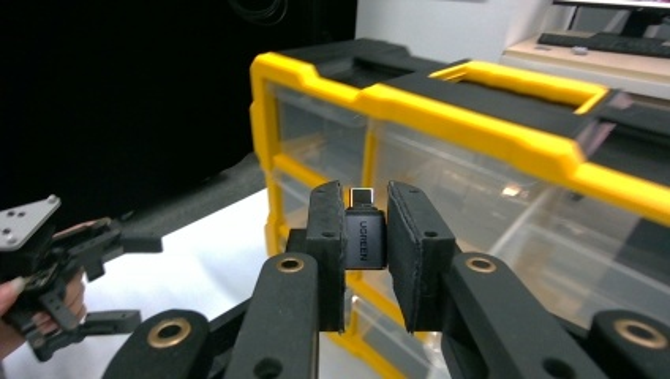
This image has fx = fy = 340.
* **3D dist the spot at <267, 300> to the small dark adapter at <364, 237> (centimeters):** 4.9
* **distance from camera to the small dark adapter at <364, 237> (centimeters):** 10.4
* **measured distance the spot at <98, 349> to the spot at <283, 264> (centimeters):** 45.8
* **deeper of the spot at <157, 29> and the spot at <307, 294>:** spot at <157, 29>
